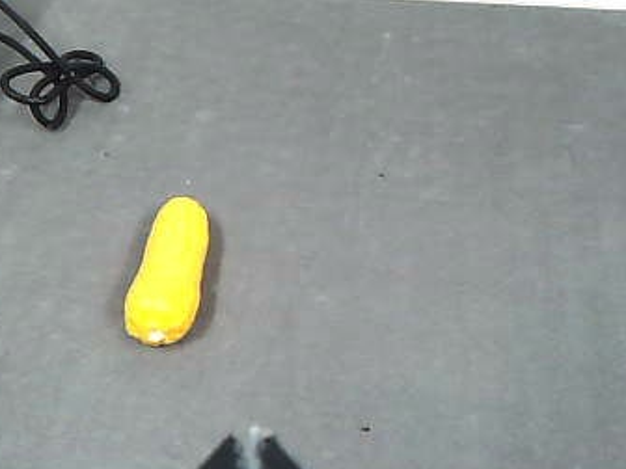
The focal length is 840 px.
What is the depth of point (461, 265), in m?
0.596
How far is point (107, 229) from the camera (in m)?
0.618
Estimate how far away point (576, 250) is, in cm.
60.7
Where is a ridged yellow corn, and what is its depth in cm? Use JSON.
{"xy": [166, 270], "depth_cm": 53.9}
